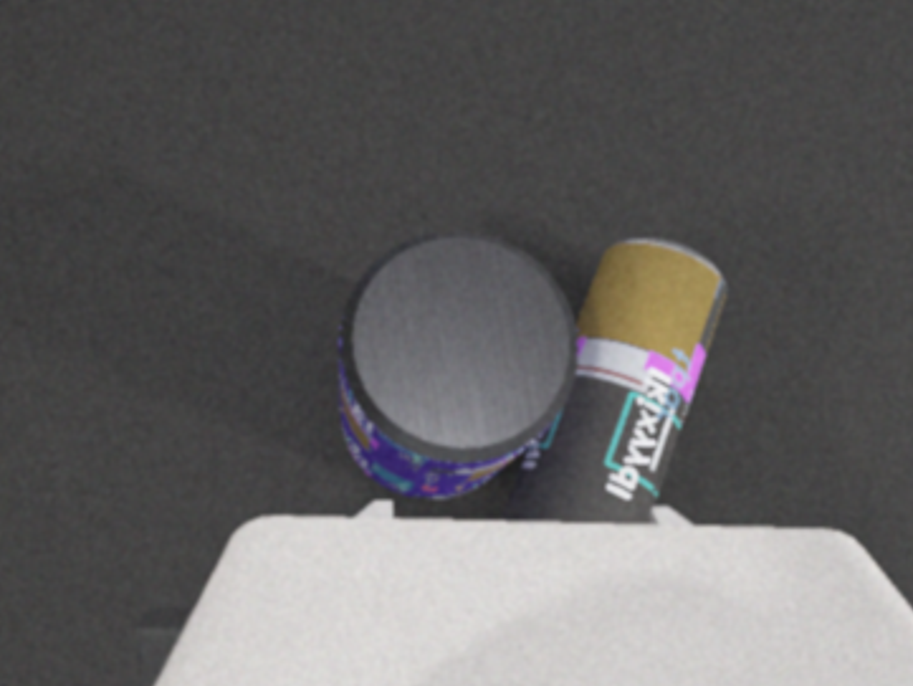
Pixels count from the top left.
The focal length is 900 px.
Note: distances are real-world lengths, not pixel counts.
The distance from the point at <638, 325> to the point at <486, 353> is 9.4 cm.
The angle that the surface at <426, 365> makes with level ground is 0°.
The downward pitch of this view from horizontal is 73°.
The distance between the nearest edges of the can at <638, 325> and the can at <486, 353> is 0.4 cm.
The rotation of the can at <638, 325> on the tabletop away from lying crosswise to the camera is 68°.
